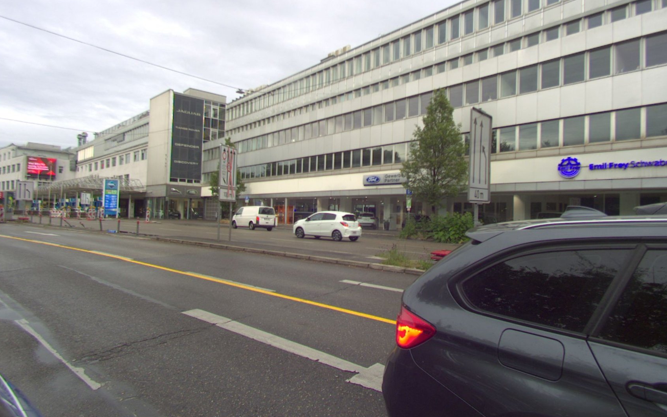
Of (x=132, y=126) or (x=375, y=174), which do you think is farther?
(x=132, y=126)

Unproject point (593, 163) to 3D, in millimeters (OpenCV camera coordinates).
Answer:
(14032, -2348, 21509)

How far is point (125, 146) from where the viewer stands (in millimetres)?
72161

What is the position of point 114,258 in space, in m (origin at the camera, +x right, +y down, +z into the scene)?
(-6.30, 1.39, 11.14)

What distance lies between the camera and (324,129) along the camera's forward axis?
42.9 m

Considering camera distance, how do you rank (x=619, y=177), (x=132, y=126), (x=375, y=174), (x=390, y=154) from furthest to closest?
(x=132, y=126) > (x=390, y=154) > (x=375, y=174) > (x=619, y=177)

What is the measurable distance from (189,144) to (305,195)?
28.3 meters

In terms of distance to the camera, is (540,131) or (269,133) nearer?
(540,131)

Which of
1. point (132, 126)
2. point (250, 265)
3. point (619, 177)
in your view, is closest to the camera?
point (250, 265)

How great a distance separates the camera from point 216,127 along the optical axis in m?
63.0

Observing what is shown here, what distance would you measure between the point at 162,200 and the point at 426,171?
42925 millimetres

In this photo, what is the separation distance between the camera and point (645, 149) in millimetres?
19908

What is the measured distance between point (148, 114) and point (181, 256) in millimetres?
61528

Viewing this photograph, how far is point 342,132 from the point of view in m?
37.0

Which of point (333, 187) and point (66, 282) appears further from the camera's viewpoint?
point (333, 187)

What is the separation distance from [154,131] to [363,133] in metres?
41.4

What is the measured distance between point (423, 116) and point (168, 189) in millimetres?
42106

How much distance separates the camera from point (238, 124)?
60833 millimetres

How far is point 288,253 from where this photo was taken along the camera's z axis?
11604 mm

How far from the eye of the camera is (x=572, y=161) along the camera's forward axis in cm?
2234

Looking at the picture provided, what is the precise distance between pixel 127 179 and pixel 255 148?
35627 millimetres

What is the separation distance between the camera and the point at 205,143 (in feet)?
202

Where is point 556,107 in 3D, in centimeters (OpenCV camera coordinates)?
(1293, -574, 2305)
